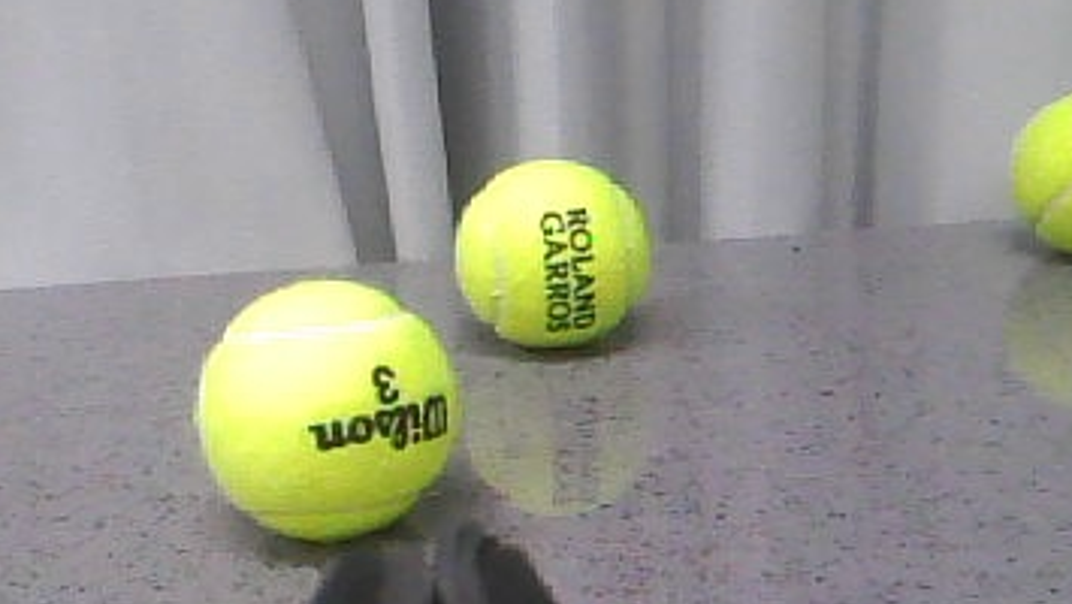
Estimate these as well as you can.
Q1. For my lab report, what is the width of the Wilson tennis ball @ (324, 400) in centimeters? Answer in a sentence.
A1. The width across the Wilson tennis ball @ (324, 400) works out to 6.6 centimeters.

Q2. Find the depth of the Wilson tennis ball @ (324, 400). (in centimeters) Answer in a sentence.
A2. The z-distance from the camera to the Wilson tennis ball @ (324, 400) is 36.0 centimeters.

